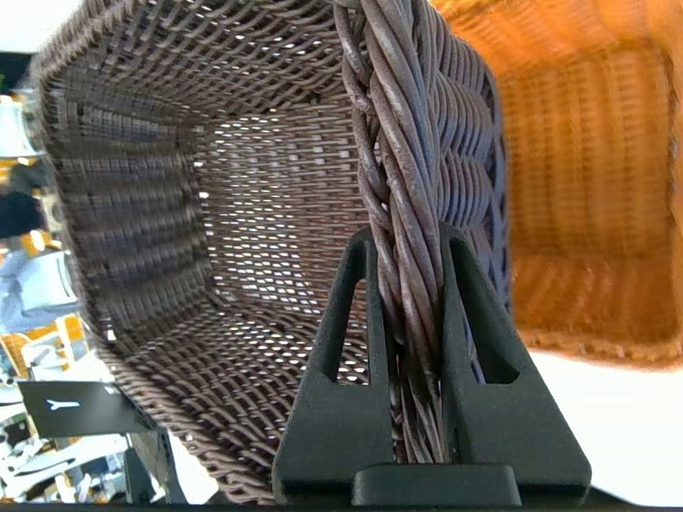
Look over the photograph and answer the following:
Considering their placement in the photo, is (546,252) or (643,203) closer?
(643,203)

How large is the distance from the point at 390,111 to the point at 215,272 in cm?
29.4

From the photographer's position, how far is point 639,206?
0.263 m

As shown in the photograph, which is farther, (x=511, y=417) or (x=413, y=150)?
(x=413, y=150)

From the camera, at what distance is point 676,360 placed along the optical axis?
0.624 feet

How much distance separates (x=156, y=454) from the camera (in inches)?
47.63

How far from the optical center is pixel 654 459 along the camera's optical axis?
0.307 metres

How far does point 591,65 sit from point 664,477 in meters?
0.279

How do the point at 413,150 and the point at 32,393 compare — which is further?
the point at 32,393

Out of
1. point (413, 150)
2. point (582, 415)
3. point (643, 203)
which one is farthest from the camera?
point (582, 415)

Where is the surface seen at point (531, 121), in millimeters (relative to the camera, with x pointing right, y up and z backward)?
(128, 90, -304)

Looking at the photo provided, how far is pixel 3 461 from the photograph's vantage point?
13.079 ft

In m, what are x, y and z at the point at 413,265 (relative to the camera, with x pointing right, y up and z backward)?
(0.017, -0.002, -0.107)

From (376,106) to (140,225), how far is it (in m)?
0.277

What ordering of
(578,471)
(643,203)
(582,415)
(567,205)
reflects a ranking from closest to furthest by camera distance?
(578,471) < (643,203) < (567,205) < (582,415)

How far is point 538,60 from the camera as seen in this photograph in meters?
0.283

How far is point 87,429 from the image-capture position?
43.15 inches

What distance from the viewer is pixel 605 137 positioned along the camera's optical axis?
0.272 metres

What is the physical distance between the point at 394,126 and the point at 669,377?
11.64 inches

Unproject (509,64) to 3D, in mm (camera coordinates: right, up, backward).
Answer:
(110, 125, -295)

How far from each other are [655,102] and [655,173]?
0.039m

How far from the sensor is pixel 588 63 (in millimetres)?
268

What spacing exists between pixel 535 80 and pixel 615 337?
17.2 centimetres
